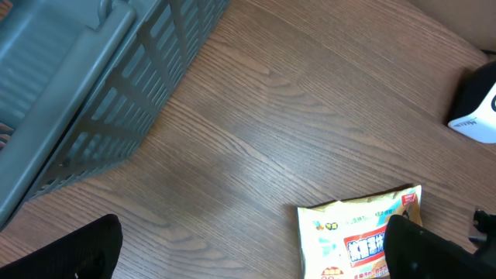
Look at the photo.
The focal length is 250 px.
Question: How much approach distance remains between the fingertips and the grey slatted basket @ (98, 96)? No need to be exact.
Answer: 0.08 m.

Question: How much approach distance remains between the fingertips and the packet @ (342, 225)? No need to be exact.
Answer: 0.23 m.

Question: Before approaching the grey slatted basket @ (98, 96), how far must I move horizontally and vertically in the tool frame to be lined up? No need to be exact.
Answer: 0.09 m left; 0.03 m up.

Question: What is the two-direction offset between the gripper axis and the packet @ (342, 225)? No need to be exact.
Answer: 0.15 m right; 0.22 m down.

